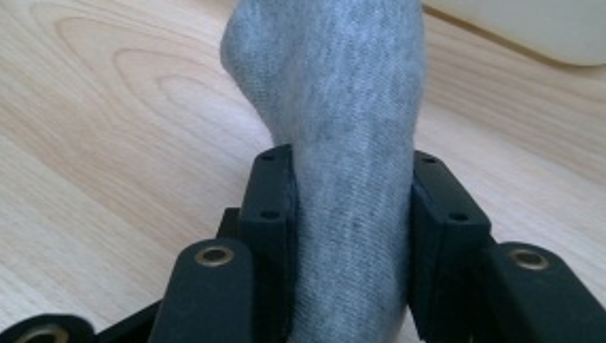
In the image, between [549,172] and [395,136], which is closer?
[395,136]

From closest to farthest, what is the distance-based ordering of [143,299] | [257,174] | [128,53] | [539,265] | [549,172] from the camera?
[539,265] → [257,174] → [143,299] → [549,172] → [128,53]

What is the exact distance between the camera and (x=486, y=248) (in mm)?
73

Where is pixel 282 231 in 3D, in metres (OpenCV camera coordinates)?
(-0.003, 0.010, 0.074)

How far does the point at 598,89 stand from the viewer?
0.162 meters

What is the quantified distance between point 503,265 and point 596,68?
0.137m

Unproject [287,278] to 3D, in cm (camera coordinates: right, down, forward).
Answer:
(-0.3, 1.8, 7.8)

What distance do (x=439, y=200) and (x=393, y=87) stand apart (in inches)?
0.85

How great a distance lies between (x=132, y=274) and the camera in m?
0.128

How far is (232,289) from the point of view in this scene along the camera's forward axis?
0.206ft

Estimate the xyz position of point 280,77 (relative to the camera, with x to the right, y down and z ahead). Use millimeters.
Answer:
(-5, -19, 95)

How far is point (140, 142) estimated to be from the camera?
149mm

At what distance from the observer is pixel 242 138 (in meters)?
0.150

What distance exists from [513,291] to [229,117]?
0.367 ft

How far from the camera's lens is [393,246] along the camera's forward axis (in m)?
0.083

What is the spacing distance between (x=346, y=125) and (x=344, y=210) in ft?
0.050

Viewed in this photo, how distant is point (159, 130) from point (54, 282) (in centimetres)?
5.5

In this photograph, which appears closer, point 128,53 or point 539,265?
point 539,265

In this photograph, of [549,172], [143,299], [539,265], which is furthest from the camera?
[549,172]

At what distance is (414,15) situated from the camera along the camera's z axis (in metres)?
0.086

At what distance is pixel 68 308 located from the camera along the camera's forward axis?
124mm

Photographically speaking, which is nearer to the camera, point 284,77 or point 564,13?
point 284,77
